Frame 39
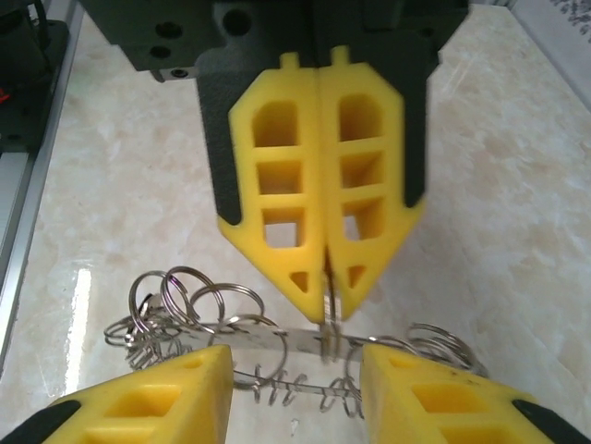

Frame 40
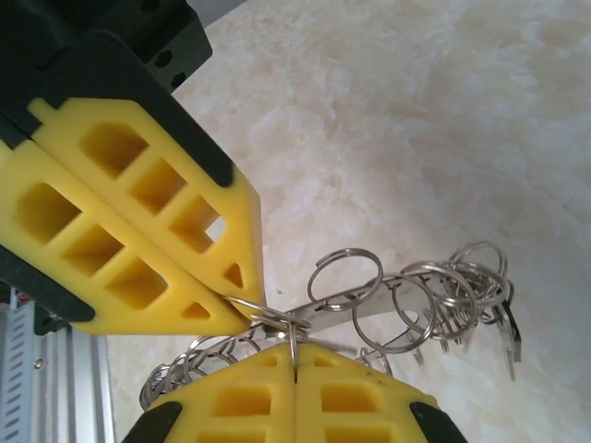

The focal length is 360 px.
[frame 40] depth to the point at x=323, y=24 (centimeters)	44.2
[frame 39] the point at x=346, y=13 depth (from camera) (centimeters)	7.7
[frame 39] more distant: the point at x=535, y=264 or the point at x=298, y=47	point at x=535, y=264
